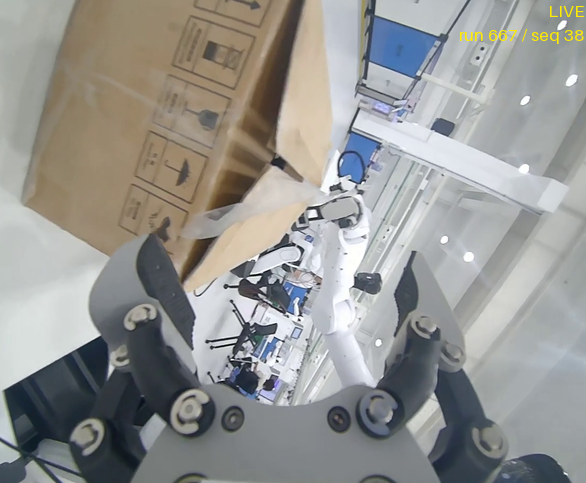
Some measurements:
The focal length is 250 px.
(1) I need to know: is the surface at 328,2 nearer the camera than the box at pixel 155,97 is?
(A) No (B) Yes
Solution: (A) No
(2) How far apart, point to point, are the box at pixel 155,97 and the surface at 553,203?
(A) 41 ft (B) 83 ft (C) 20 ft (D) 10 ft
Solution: (C) 20 ft
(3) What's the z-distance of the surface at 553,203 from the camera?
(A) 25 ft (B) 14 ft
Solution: (B) 14 ft
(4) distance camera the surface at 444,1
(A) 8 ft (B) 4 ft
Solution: (A) 8 ft
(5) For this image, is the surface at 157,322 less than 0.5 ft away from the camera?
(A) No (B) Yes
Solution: (B) Yes
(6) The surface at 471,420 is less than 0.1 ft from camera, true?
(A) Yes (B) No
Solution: (B) No
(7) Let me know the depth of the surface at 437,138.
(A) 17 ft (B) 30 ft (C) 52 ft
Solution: (A) 17 ft
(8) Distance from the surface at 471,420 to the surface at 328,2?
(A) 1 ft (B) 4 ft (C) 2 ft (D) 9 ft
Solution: (D) 9 ft
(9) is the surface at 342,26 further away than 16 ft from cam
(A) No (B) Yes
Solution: (A) No
